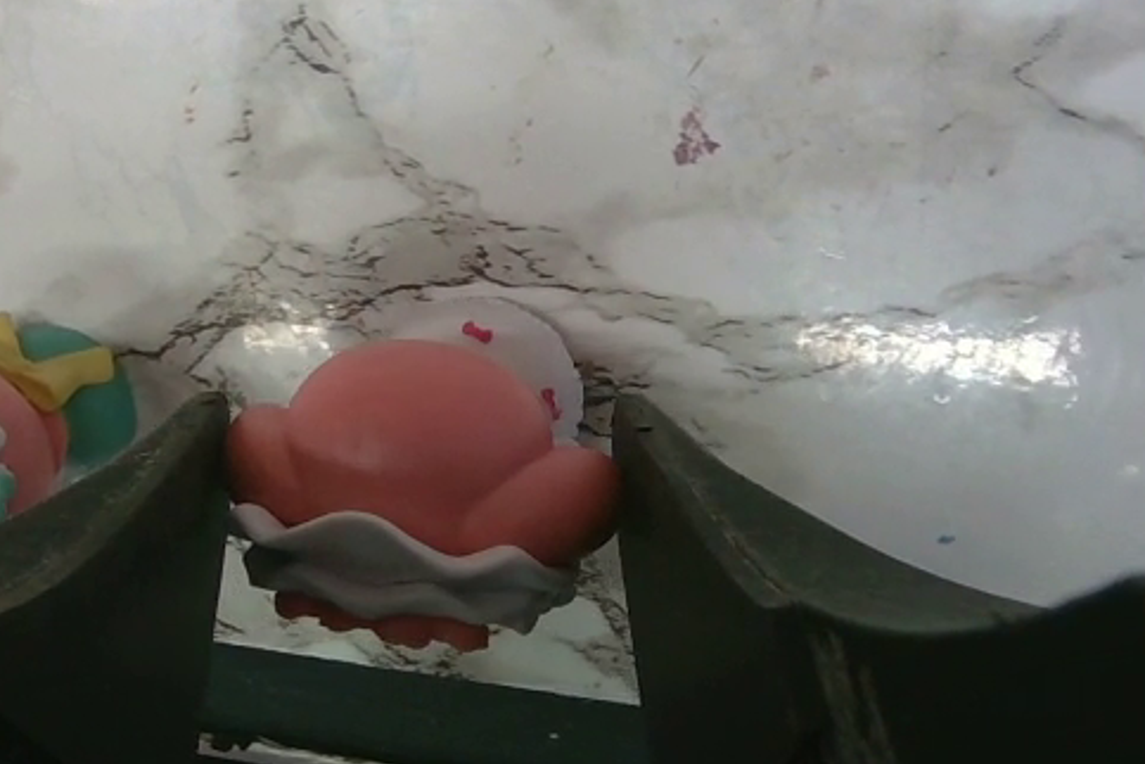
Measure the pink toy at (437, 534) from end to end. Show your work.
Real size ~ 4.5 cm
Opposite edges: (362, 347), (483, 646)
Size in the image = sqrt((483 - 362)**2 + (646 - 347)**2) = 323 px
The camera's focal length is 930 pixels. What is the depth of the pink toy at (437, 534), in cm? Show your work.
Distance = focal length * real size / size in the image = 930 * 4.5 / 323 = 13.0 cm
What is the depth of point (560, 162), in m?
0.161
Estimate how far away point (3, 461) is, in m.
0.148
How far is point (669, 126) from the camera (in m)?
0.156
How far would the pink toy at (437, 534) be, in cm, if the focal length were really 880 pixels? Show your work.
Distance = focal length * real size / size in the image = 880 * 4.5 / 323 = 12.3 cm
